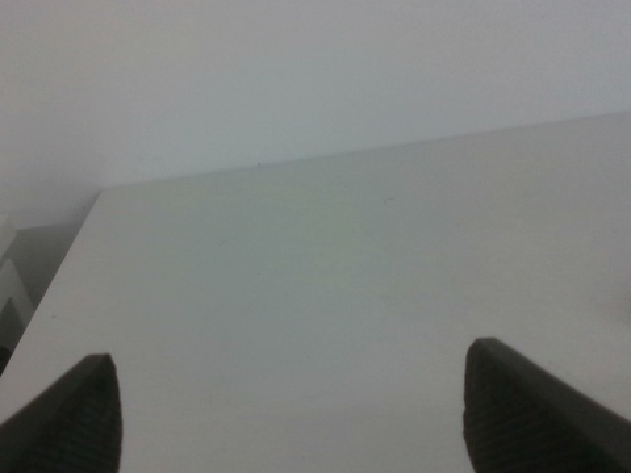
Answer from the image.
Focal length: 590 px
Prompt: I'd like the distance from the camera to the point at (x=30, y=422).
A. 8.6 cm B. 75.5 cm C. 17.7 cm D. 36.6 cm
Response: A. 8.6 cm

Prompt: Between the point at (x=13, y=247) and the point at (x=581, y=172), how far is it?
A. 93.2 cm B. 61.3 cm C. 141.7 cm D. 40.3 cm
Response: B. 61.3 cm

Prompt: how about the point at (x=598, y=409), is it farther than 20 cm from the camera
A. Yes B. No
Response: B. No

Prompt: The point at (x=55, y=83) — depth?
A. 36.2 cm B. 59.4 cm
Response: B. 59.4 cm

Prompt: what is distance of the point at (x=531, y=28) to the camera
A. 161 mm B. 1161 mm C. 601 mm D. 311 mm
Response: C. 601 mm

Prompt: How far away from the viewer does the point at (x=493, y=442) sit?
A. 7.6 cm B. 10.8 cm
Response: B. 10.8 cm

